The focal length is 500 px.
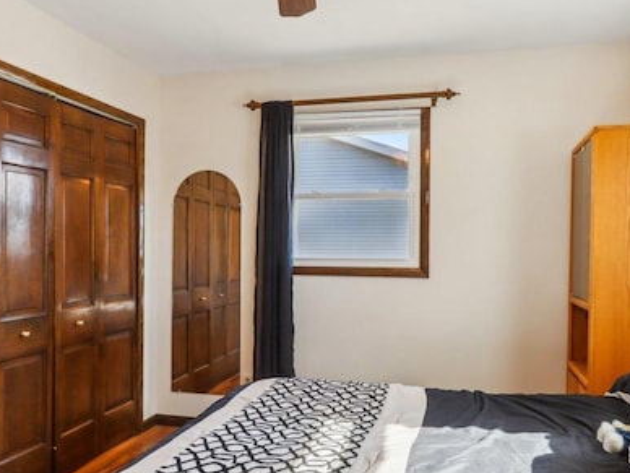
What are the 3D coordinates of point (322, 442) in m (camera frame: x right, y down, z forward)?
(0.03, 0.66, 1.58)

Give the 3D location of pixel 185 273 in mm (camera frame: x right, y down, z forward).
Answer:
(-945, 275, 3711)

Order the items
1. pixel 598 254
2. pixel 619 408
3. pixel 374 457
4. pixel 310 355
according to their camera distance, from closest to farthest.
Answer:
pixel 374 457
pixel 619 408
pixel 598 254
pixel 310 355

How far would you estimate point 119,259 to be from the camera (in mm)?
3245

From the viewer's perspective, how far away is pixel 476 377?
302 centimetres

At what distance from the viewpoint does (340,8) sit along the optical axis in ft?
8.32

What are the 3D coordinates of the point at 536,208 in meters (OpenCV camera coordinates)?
(1.35, -0.17, 2.94)

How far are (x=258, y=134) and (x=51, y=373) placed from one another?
1.90 m

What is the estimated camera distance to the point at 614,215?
221 cm

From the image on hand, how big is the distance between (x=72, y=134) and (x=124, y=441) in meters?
1.96

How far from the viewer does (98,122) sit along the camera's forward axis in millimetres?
3077

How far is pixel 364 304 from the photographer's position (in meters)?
3.23

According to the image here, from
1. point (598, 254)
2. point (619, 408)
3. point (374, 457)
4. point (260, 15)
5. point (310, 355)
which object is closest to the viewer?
point (374, 457)

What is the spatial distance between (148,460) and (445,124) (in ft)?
8.17

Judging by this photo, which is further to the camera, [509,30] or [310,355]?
[310,355]

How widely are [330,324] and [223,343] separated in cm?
108

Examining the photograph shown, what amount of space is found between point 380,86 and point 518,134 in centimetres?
92

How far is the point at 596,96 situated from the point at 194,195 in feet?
8.97

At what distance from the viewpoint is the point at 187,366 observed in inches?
146

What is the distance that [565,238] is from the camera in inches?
114

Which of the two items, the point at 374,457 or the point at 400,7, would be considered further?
the point at 400,7

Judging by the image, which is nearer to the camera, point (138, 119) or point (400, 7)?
point (400, 7)

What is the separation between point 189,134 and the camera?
11.7 ft
